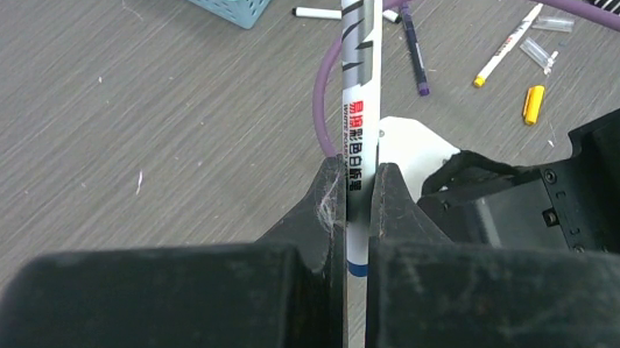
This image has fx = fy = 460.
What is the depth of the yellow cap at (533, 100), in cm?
50.7
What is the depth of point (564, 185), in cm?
22.4
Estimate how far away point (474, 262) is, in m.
0.039
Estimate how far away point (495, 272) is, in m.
0.038
